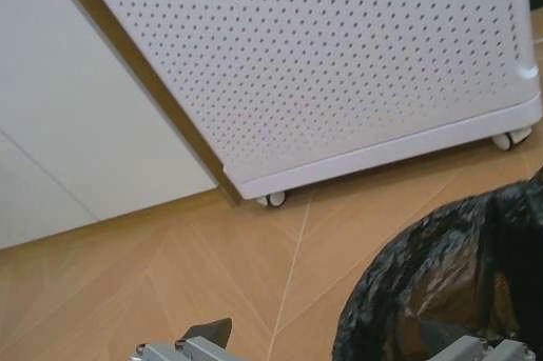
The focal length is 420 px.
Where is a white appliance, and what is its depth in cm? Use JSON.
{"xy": [324, 68], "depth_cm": 65.3}
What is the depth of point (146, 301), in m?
0.88
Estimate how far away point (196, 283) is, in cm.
84.4
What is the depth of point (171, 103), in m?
0.81
